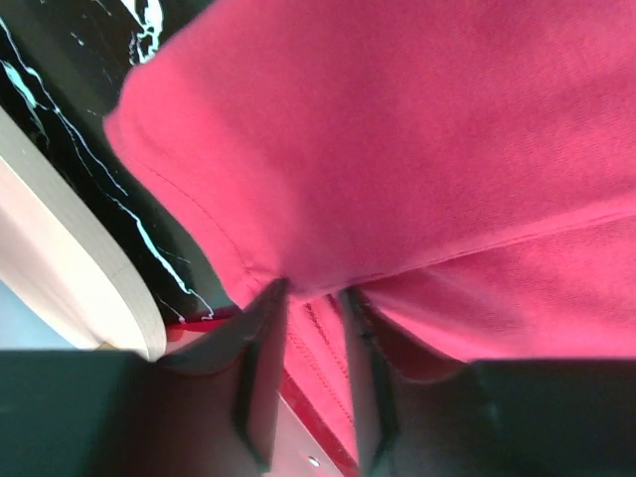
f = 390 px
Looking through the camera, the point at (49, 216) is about 18.1 centimeters away.
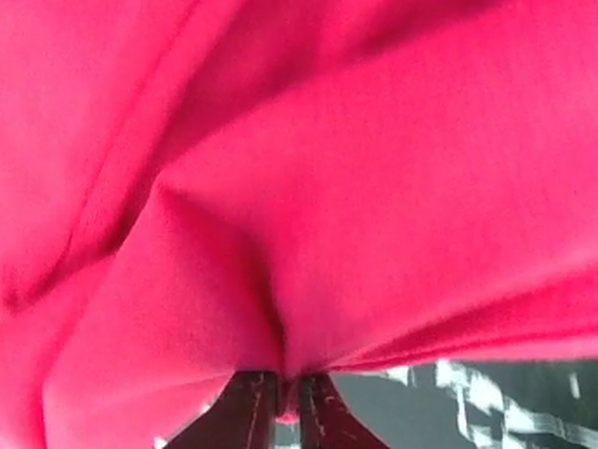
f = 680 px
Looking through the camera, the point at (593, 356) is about 12.8 centimeters away.
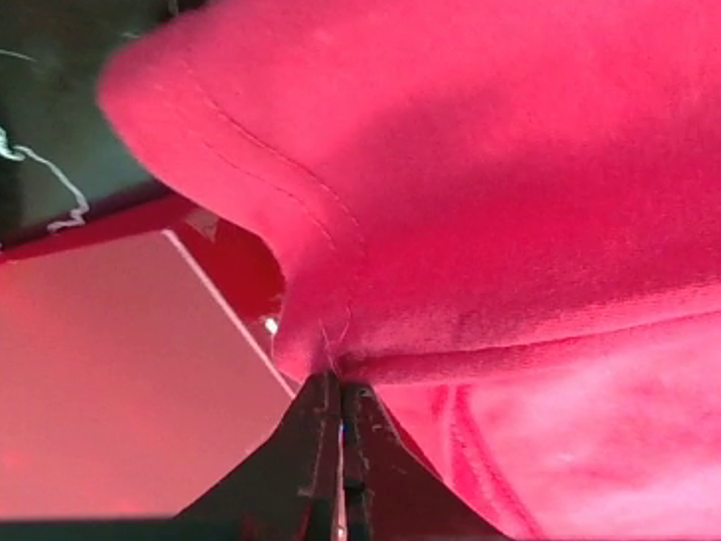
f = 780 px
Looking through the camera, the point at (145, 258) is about 16.6 centimeters away.
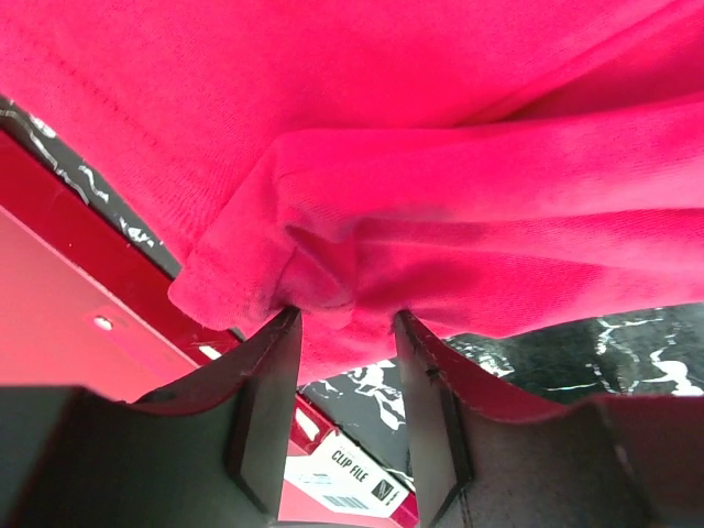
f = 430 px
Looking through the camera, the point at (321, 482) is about 23.3 centimeters away.
